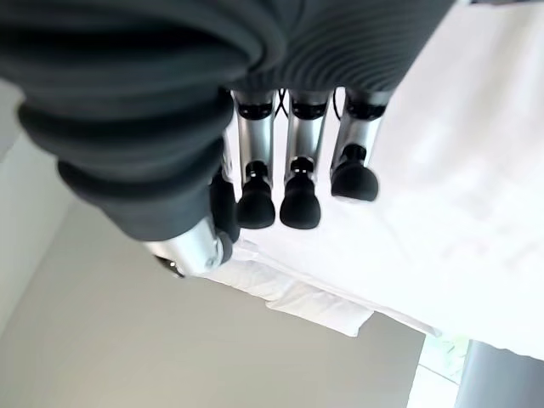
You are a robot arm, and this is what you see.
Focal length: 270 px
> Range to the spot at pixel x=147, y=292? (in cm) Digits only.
99.1
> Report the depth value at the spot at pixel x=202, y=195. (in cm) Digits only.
7.1
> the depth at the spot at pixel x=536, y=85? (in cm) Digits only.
16.1
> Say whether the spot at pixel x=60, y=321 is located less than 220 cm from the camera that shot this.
Yes.
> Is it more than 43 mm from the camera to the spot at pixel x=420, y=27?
Yes.
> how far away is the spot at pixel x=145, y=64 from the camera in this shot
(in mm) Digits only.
42
